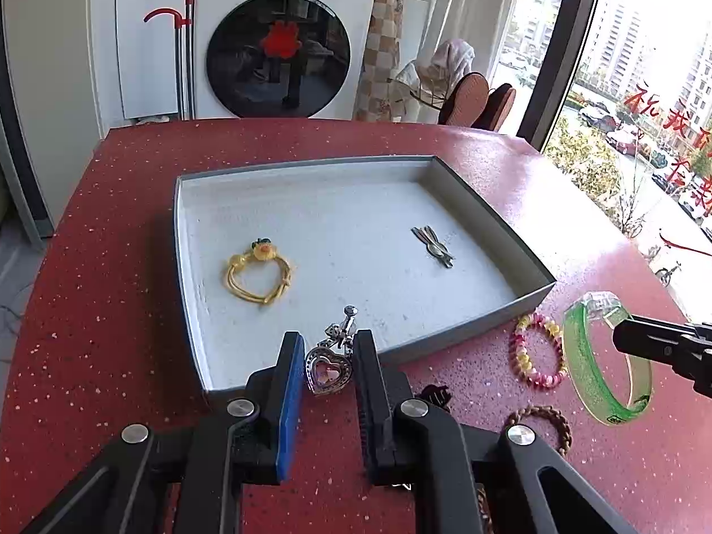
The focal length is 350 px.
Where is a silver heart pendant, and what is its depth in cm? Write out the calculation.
Position in the image: (330, 371)
Opposite edges: (325, 346), (332, 393)
Span in pixels = sqrt((332 - 325)^2 + (393 - 346)^2) = 48 px
Real span ≈ 1.7 cm
Depth = focal length * real span / span in pixels = 350 * 1.7 / 48 = 12.4 cm
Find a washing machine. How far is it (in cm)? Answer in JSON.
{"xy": [283, 20], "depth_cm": 95.0}
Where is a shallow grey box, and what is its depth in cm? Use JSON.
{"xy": [339, 219], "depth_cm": 33.2}
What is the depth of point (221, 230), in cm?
30.1
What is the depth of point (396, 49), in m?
1.19
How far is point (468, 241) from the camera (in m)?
0.34
